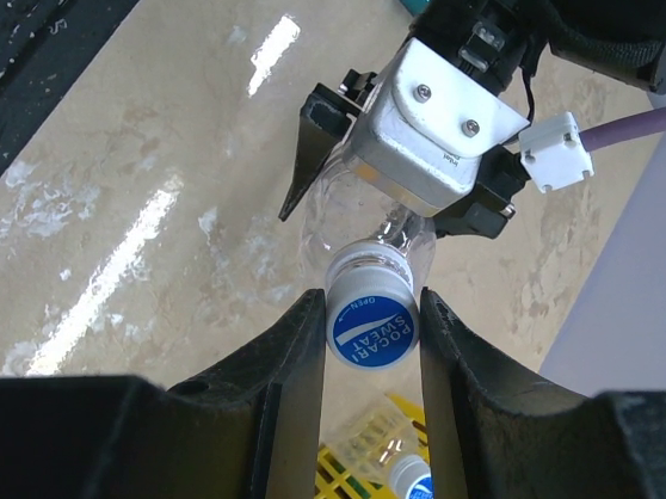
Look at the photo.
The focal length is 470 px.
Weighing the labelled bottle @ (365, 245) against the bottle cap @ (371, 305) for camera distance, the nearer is the bottle cap.
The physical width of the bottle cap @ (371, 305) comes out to 1.0 in.
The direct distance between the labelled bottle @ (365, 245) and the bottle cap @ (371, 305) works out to 1.1 in.
